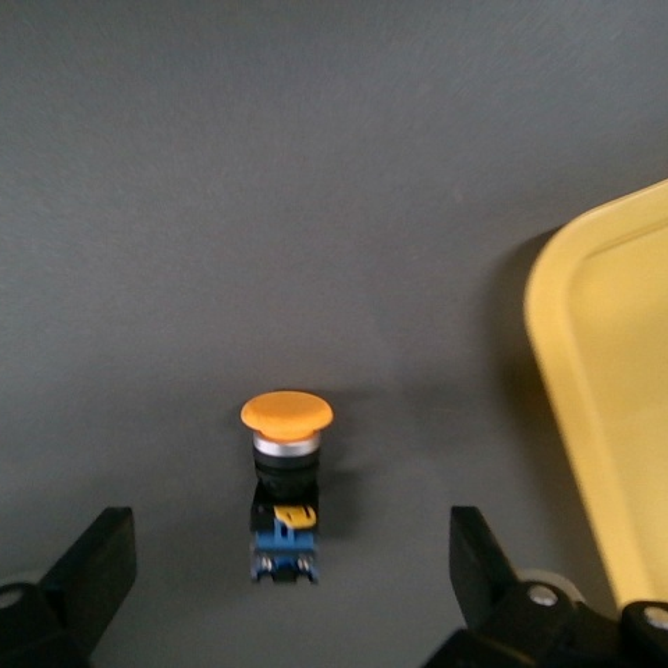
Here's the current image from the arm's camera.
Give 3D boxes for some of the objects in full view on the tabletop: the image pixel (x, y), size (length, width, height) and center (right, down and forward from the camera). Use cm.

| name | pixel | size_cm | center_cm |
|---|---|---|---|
| orange push button switch | [285, 418] | [3.8, 1.5, 3.0] | [-2.0, 3.4, 23.5] |

